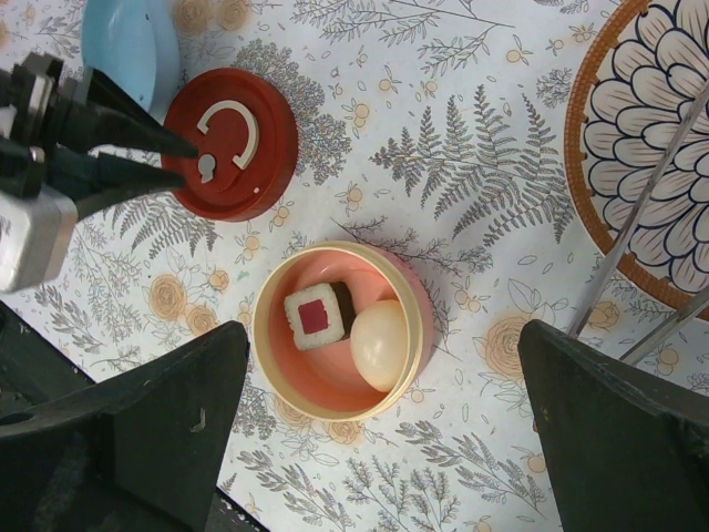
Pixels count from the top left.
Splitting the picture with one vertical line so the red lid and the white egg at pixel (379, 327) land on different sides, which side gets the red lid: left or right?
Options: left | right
left

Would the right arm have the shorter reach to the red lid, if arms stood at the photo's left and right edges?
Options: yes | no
no

